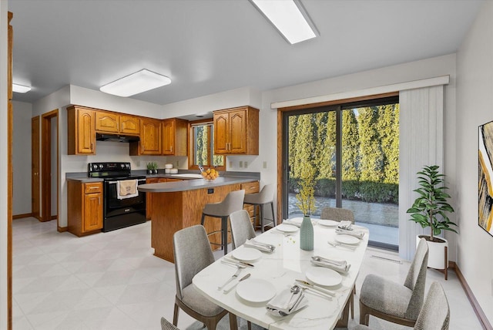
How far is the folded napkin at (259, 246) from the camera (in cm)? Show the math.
Endpoints: (245, 241), (274, 250)
Actual size ≈ 20.1 cm
Size in pixels = √((274 - 245)² + (250 - 241)²) = 30 px
Focal length ≈ 240 px
Distance = focal length · actual size / size in pixels = 240 · 20.1 / 30 = 160.8 cm
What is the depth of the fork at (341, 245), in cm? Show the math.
Endpoints: (327, 242), (355, 249)
Actual size ≈ 20.0 cm
Size in pixels = √((355 - 327)² + (249 - 242)²) = 29 px
Distance = focal length · actual size / size in pixels = 240 · 20.0 / 29 = 165.5 cm
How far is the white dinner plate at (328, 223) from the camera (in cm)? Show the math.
Endpoints: (317, 222), (339, 223)
Actual size ≈ 19.8 cm
Size in pixels = √((339 - 317)² + (223 - 222)²) = 22 px
Distance = focal length · actual size / size in pixels = 240 · 19.8 / 22 = 216.0 cm
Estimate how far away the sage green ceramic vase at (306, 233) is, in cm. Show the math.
Endpoints: (306, 215), (306, 251)
Actual size ≈ 23.8 cm
Size in pixels = 251 - 215 = 36 px
Distance = focal length · actual size / size in pixels = 240 · 23.8 / 36 = 158.7 cm
